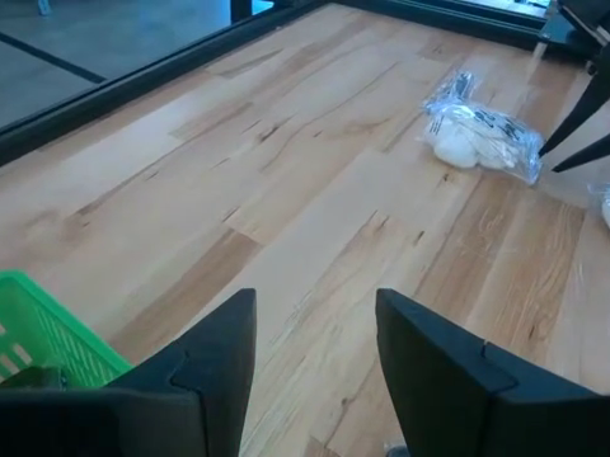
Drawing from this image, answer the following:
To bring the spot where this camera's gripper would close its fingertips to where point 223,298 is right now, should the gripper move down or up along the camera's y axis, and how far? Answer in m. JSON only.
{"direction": "down", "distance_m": 0.023}

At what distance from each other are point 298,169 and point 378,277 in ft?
0.399

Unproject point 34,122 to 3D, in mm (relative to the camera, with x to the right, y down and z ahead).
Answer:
(-234, -92, 343)

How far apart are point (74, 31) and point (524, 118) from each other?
10.280 feet

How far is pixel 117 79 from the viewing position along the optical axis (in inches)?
15.94

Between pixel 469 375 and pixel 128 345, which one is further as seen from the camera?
pixel 128 345

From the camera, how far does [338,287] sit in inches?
10.19

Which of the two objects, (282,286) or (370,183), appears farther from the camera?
(370,183)

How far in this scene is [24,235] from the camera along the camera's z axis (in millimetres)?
273

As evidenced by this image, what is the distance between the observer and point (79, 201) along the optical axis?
0.986 ft

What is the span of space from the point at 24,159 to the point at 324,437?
320 millimetres

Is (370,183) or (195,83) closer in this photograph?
(370,183)

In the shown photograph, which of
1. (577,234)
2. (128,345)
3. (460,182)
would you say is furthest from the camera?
(460,182)

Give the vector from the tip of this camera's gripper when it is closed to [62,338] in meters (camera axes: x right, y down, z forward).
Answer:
(-0.114, 0.029, 0.069)

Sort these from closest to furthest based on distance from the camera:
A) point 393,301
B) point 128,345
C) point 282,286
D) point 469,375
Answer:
point 469,375 → point 393,301 → point 128,345 → point 282,286

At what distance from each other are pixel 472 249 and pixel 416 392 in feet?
0.745

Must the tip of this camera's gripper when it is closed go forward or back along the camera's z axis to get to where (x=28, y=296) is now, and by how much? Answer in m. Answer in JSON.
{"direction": "forward", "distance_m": 0.068}

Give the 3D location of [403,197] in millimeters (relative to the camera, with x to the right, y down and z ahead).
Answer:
(76, -24, 323)

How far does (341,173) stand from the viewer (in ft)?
1.116

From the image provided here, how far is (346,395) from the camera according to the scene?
0.211 meters

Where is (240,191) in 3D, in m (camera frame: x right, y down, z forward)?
(-0.050, -0.029, 0.318)

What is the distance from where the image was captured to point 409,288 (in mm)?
261

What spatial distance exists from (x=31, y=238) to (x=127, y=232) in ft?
0.215

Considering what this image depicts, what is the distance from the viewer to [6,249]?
26.4cm

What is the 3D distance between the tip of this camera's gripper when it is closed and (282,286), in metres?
0.149

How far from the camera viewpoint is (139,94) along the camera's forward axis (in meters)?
0.413

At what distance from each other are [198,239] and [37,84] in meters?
2.511
